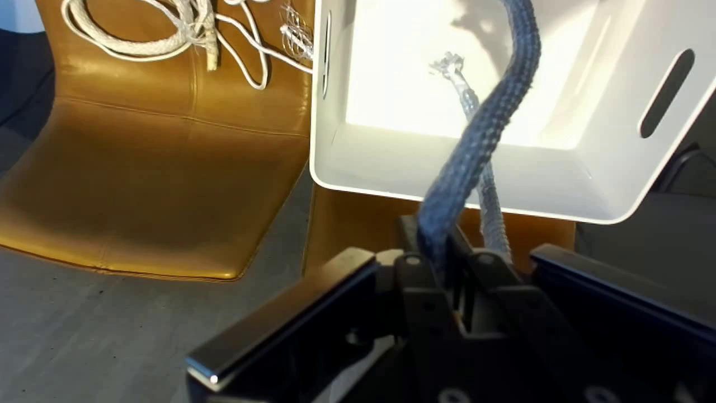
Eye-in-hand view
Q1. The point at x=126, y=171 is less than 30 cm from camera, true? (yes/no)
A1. No.

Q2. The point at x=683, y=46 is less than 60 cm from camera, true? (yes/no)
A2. Yes.

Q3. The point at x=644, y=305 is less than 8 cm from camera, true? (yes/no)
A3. No.

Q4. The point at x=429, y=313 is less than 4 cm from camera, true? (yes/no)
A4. No.

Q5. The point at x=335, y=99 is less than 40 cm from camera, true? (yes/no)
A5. No.

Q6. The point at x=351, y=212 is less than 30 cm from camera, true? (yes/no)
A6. No.

